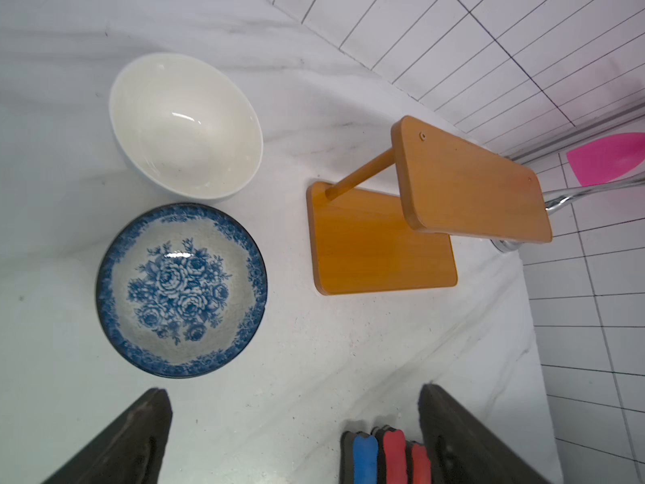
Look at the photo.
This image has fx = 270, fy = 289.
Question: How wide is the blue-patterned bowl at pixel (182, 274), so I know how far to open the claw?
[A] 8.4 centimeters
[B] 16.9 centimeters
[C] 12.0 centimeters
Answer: [C]

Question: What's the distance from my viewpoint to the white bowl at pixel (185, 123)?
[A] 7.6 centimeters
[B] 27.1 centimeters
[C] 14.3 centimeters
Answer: [B]

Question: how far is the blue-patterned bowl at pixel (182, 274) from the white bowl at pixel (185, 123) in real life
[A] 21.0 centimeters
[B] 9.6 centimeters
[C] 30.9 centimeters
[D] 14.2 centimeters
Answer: [D]

